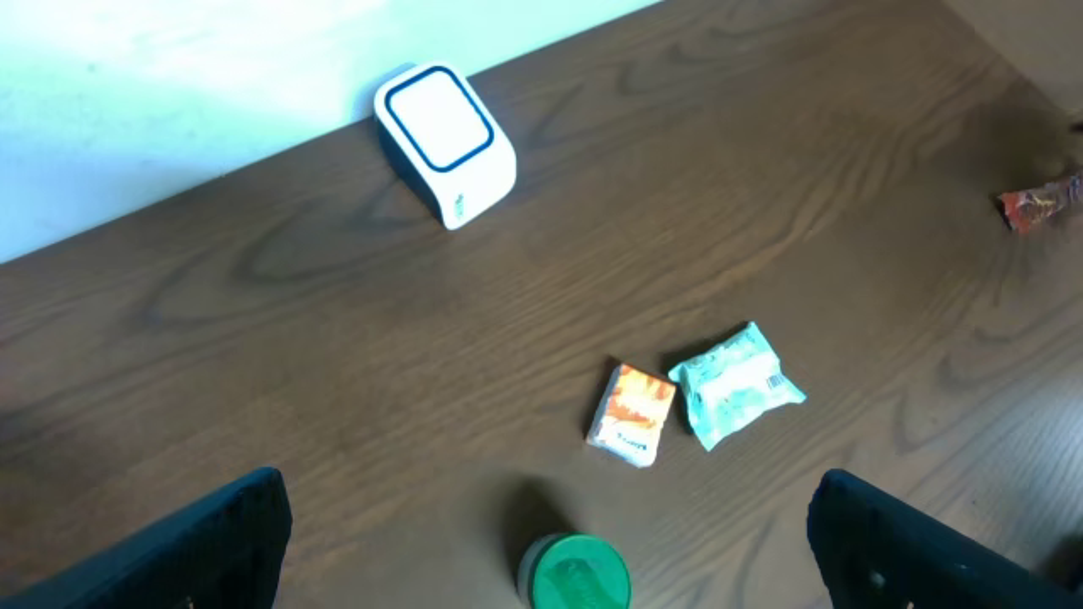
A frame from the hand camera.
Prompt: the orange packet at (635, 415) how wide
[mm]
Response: That'd be about 58 millimeters.

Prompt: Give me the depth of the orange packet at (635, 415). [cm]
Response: Roughly 45.8 centimeters.

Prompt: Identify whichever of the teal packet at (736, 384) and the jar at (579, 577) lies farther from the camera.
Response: The teal packet is further away.

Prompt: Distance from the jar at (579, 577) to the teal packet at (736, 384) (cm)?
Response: Around 22.7 centimeters.

